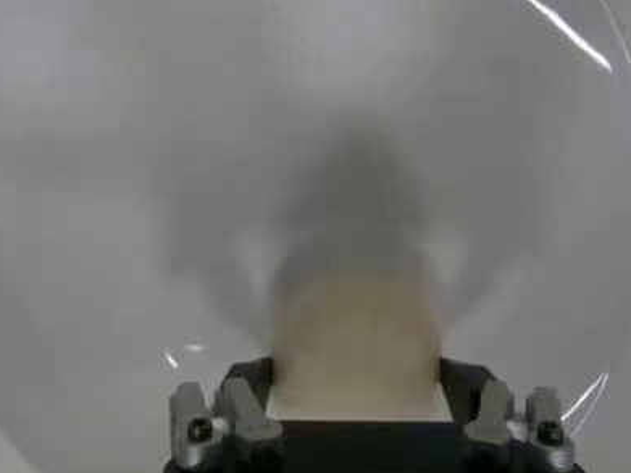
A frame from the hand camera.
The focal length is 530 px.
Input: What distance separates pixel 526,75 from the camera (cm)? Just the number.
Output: 24.6
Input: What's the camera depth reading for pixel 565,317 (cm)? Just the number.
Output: 25.1
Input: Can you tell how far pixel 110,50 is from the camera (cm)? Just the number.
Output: 23.0
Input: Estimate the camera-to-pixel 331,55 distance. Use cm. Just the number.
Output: 24.2
